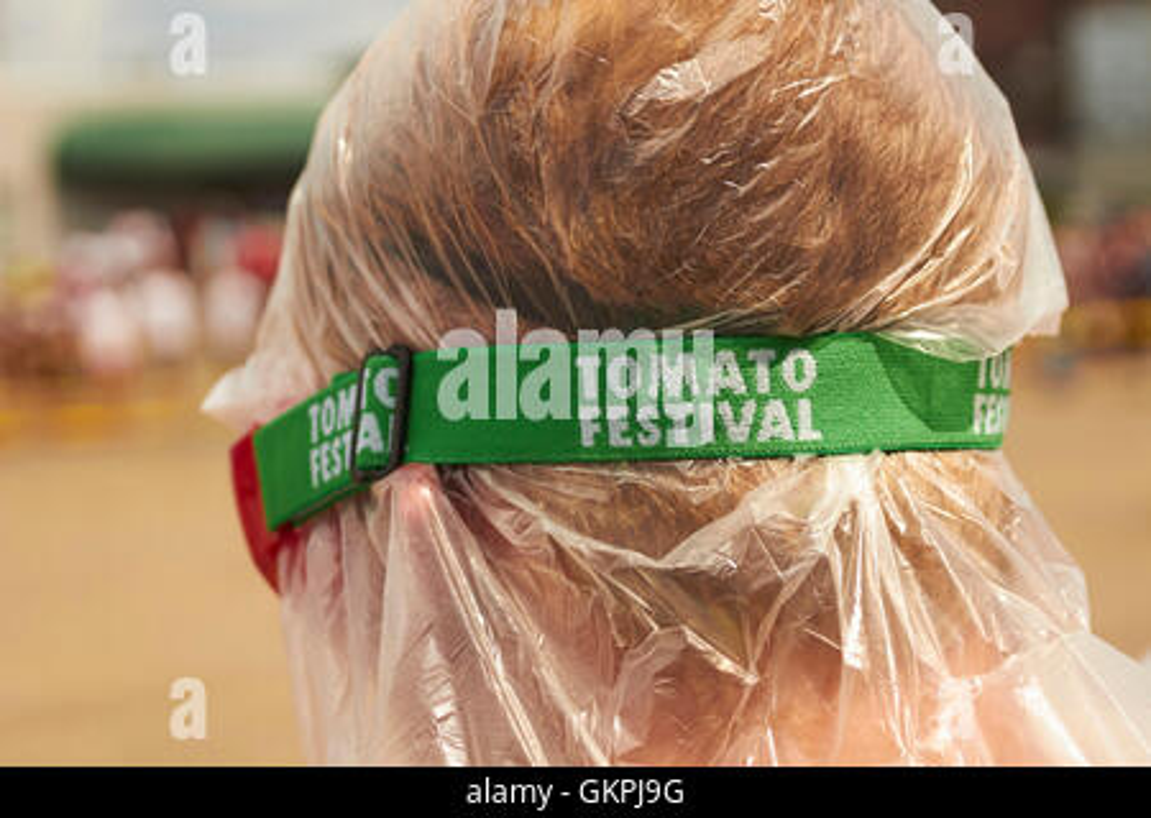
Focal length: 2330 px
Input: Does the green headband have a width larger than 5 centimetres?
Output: No.
